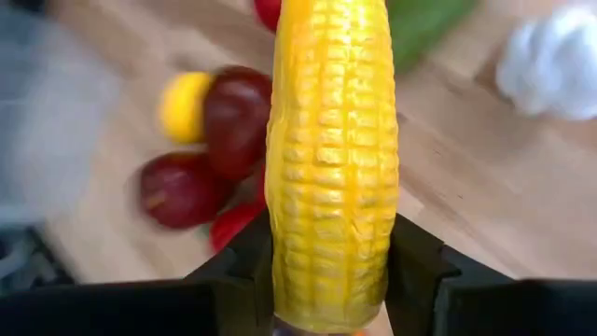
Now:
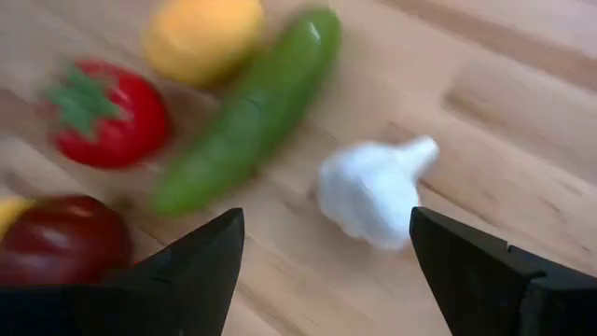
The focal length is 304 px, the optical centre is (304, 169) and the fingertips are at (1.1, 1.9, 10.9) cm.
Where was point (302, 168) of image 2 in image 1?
[468, 51]
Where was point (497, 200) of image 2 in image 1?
out of view
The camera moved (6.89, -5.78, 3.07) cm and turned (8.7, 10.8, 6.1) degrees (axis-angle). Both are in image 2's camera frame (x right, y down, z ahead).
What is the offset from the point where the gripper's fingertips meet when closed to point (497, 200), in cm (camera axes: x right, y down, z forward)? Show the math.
Same point in image 1: out of view, so can't triangulate
Depth by eye: about 18.0 cm
Right of the camera: about 11.6 cm
Down from the camera: about 1.9 cm
Offset = (right, down, depth) - fingertips = (11.6, 1.9, 18.0) - (1.1, 1.9, 10.9) = (10.5, 0.0, 7.1) cm
Between the fingers? no
